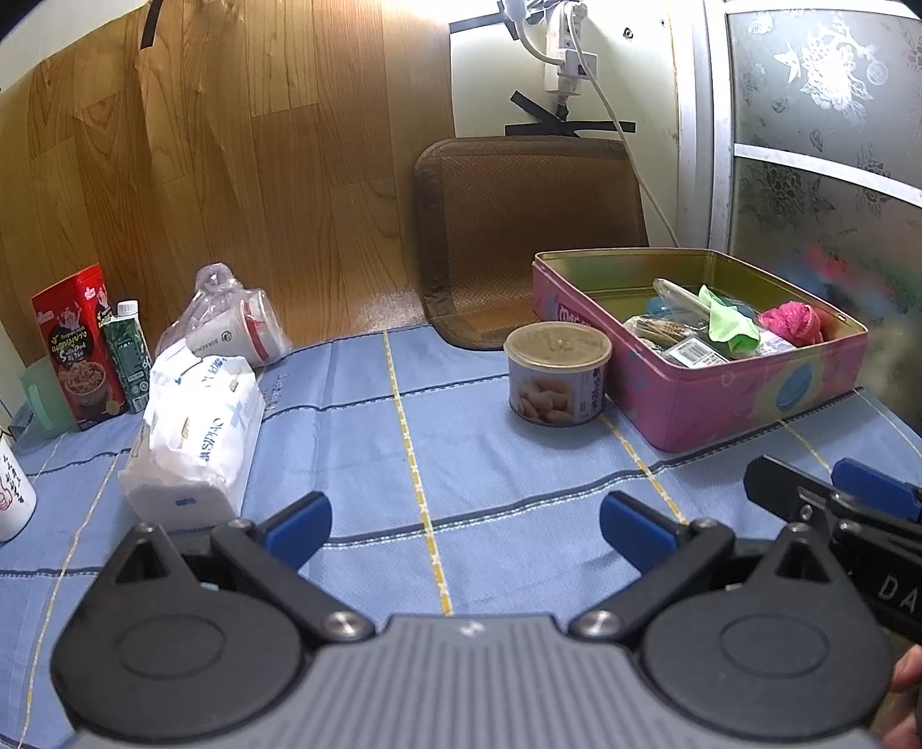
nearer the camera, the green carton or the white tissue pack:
the white tissue pack
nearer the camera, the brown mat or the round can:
the round can
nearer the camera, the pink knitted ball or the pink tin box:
the pink tin box
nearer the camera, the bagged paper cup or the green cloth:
the green cloth
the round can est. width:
7.1 centimeters
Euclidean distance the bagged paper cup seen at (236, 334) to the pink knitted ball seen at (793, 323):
60.0 centimeters
